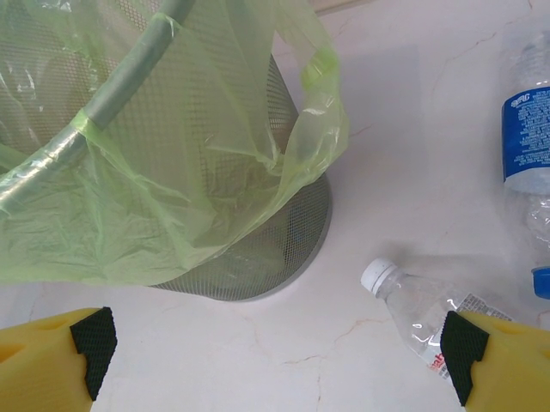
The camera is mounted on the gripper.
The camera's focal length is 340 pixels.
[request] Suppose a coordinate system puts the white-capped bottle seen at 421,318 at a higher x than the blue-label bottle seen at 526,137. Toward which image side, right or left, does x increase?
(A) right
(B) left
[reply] (B)
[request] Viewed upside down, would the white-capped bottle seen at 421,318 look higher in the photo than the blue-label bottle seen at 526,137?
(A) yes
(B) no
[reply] (A)
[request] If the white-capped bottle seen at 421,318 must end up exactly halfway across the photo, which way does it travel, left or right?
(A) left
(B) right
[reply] (A)
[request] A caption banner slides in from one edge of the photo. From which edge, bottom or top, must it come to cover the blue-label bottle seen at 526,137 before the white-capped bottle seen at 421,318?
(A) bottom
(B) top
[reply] (B)
